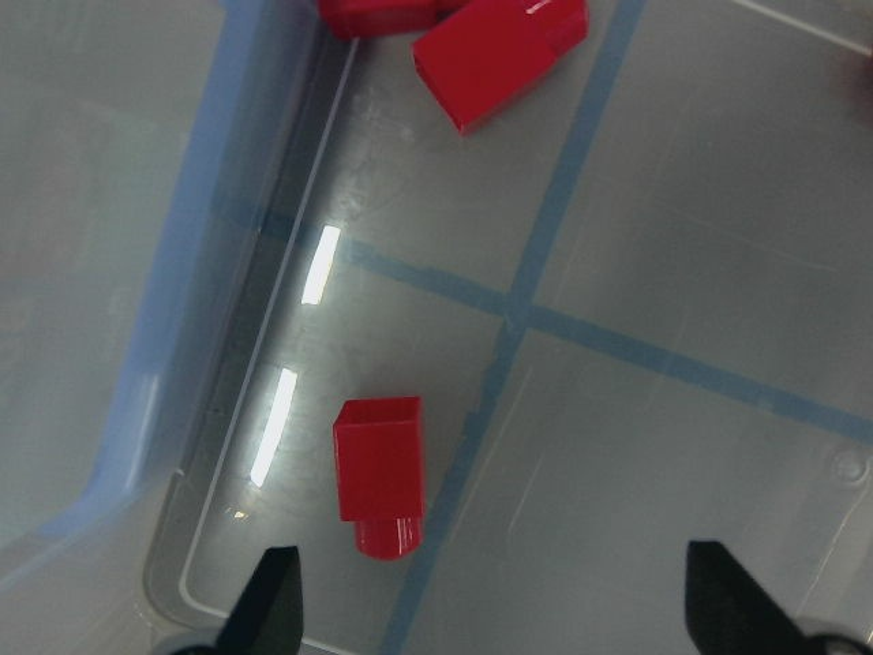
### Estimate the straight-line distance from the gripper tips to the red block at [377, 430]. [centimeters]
7.3

